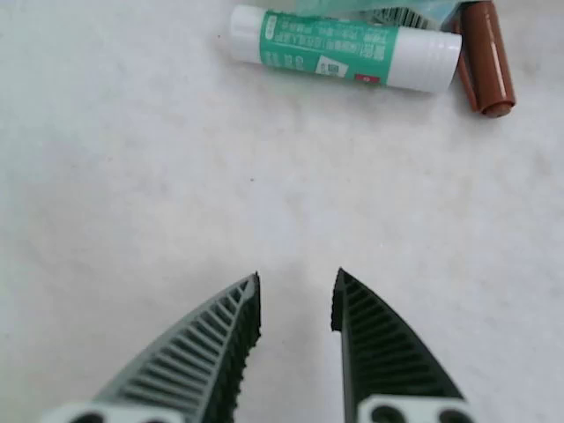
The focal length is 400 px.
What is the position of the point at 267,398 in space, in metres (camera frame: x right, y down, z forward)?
(-0.006, 0.067, 0.142)

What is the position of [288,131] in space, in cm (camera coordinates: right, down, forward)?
(0.2, -3.3, 16.3)

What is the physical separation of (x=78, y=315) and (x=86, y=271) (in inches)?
0.68

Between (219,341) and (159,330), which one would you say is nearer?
(219,341)

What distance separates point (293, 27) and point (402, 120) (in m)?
0.054

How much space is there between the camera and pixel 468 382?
135 mm

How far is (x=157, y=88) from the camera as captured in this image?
17.8cm

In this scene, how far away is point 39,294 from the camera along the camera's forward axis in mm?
165

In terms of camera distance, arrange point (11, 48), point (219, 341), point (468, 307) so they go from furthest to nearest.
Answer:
point (11, 48) > point (468, 307) > point (219, 341)

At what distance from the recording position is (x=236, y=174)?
16.1 centimetres

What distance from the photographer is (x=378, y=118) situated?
0.510 feet

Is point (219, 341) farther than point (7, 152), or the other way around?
point (7, 152)

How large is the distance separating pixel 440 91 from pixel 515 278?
0.073m

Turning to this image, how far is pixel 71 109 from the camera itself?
184 mm

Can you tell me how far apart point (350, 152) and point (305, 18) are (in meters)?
0.054

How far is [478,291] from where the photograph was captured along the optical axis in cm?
14.1

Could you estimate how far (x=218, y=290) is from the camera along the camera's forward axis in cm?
15.4

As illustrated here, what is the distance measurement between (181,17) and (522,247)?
0.555 ft

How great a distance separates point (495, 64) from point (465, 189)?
1.79 inches

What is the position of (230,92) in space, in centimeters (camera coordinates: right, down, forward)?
(-2.2, -5.1, 16.9)

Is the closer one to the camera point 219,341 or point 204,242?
point 219,341

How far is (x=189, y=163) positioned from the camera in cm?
16.8

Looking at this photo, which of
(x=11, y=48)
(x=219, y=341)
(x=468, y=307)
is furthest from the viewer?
(x=11, y=48)
